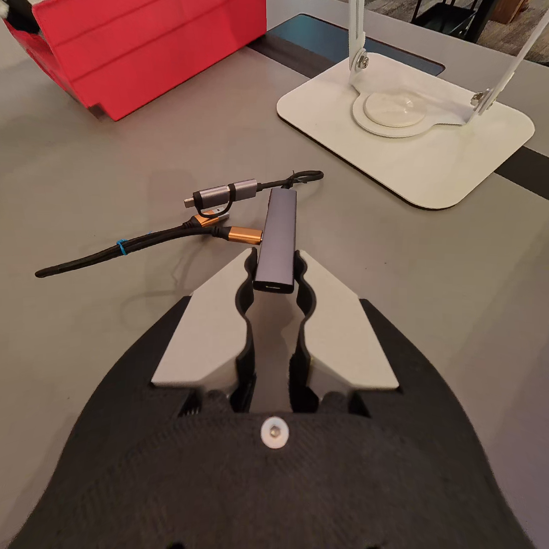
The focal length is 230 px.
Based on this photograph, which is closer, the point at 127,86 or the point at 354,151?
the point at 354,151

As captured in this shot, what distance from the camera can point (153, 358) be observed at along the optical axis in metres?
0.07

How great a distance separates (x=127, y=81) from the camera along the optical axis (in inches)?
10.68

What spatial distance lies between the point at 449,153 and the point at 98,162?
0.37 metres

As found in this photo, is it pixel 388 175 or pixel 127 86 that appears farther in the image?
pixel 127 86

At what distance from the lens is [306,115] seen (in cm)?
25.9

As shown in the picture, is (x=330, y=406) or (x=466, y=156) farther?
(x=466, y=156)

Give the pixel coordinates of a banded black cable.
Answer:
[124, 246]

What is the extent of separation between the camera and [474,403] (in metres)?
0.14

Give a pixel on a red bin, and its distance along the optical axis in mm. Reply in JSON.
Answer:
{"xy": [154, 56], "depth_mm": 273}

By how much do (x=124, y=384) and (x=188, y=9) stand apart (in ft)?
1.29

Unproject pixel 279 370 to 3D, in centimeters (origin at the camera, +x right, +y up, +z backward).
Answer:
(0.3, -6.6, -15.8)

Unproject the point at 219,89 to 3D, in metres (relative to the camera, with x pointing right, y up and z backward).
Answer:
(-0.073, 0.243, -0.303)

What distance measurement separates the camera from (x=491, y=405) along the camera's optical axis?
139mm

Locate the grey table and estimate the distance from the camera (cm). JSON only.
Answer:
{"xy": [89, 154], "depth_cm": 27.2}

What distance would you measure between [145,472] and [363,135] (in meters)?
0.29

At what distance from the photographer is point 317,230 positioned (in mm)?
201

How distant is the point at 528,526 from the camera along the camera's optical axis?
0.12 meters

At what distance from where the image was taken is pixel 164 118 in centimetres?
28.8

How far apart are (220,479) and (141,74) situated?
39.2 centimetres
